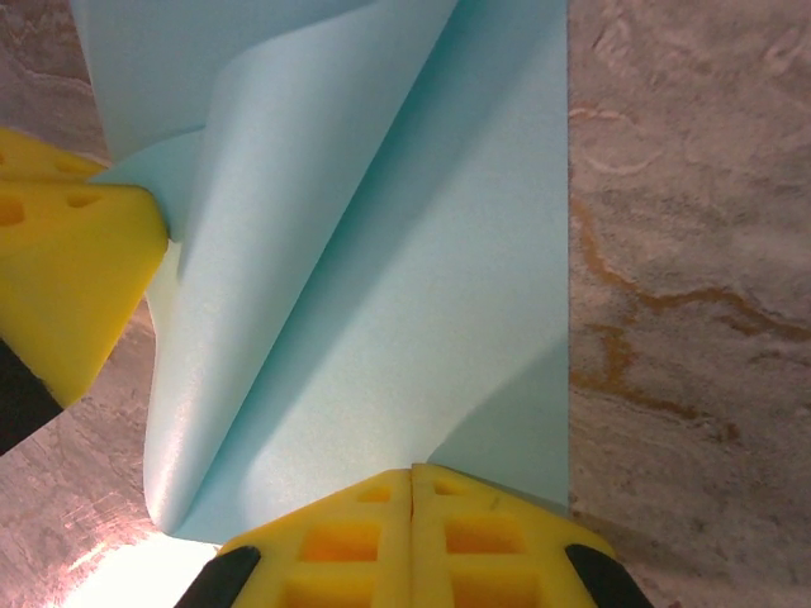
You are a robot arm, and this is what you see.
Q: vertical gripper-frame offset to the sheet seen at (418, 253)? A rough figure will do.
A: 4 cm up
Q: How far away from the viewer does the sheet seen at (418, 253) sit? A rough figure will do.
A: 8 cm
